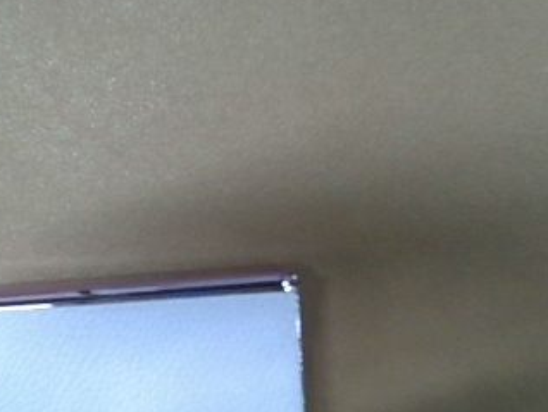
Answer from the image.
(1) Find the depth of pixel (433, 407). Use cm.
Solution: 15.1 cm
(2) Work out how far pixel (68, 128) is from the camera's viewpoint. Use cm.
Solution: 14.2 cm
(3) Camera distance of pixel (531, 152) in cm?
Solution: 14.9 cm
(4) Find which of pixel (533, 149) and pixel (18, 312) lies farther from the camera.
Solution: pixel (533, 149)
(5) Estimate how far pixel (68, 128) lies from pixel (18, 312) in the physical scene. Use cm.
Solution: 4.2 cm
